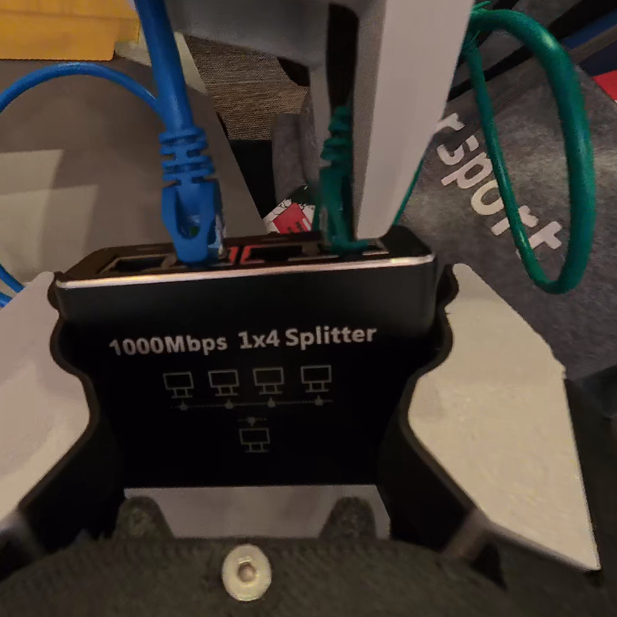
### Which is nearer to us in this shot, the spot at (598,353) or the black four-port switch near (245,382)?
black four-port switch near (245,382)

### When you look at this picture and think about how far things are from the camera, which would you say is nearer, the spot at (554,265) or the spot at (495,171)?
spot at (495,171)

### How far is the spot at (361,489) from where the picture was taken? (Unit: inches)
14.2

